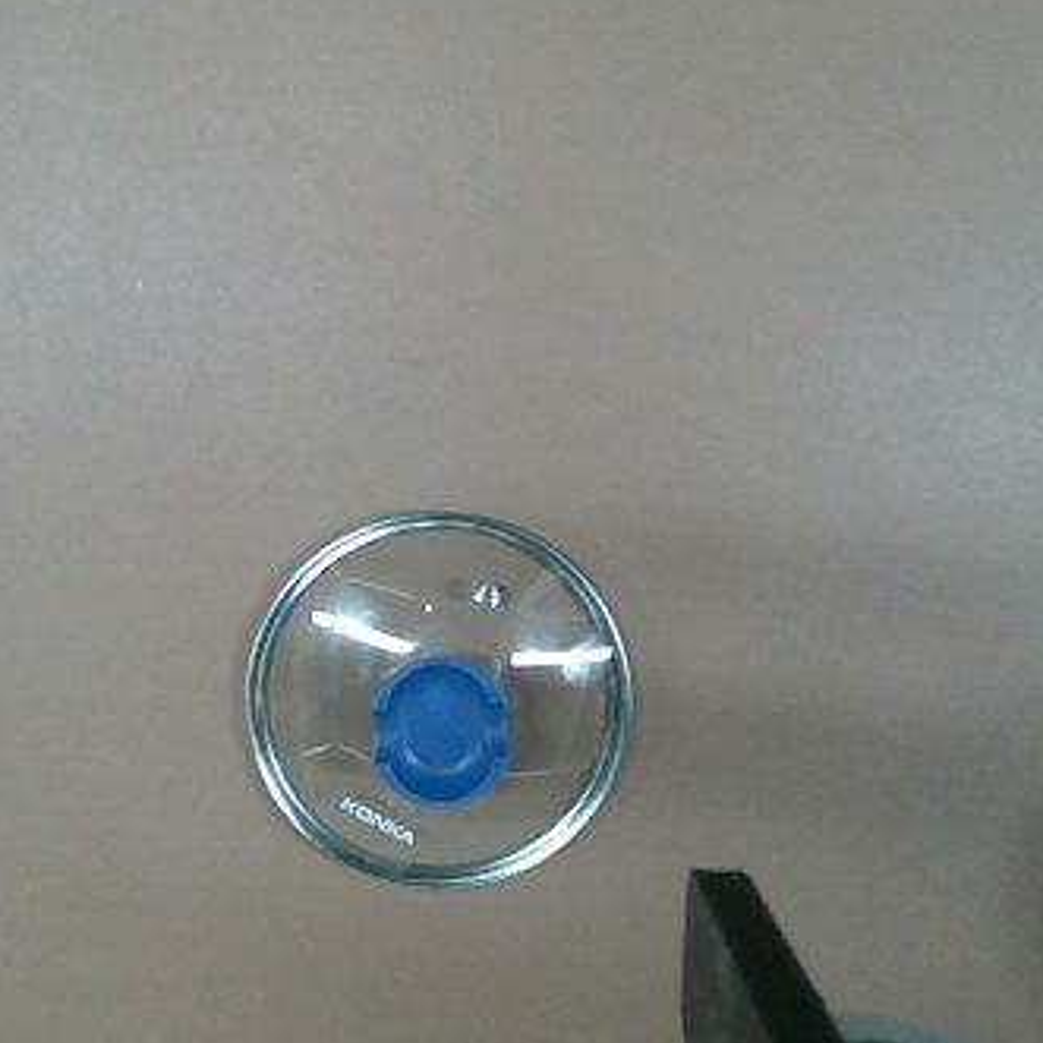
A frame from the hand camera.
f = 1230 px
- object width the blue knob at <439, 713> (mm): 53
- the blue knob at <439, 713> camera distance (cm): 50.1
